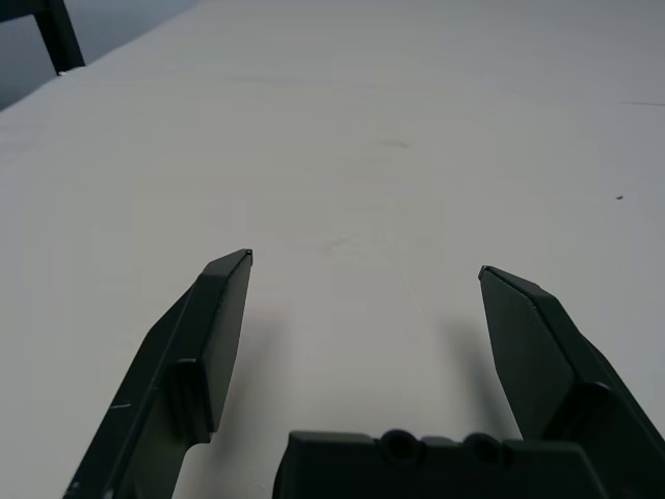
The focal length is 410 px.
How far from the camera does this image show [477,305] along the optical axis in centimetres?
16.9

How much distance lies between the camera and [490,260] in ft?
0.618
